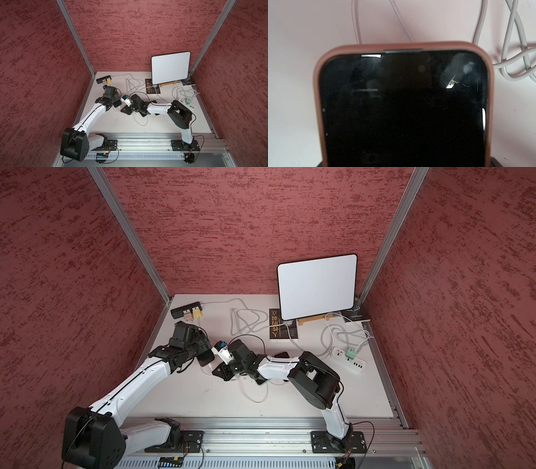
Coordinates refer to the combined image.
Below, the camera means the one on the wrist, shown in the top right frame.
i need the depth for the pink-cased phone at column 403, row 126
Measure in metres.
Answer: Around 0.083 metres.
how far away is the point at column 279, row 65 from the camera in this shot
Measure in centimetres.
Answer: Around 20.6 centimetres.
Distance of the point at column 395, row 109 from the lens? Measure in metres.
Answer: Around 0.081 metres.
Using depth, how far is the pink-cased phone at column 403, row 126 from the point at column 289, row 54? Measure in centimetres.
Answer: Around 18.3 centimetres.
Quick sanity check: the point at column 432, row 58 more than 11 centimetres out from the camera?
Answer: No.
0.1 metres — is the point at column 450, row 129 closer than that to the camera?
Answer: Yes.
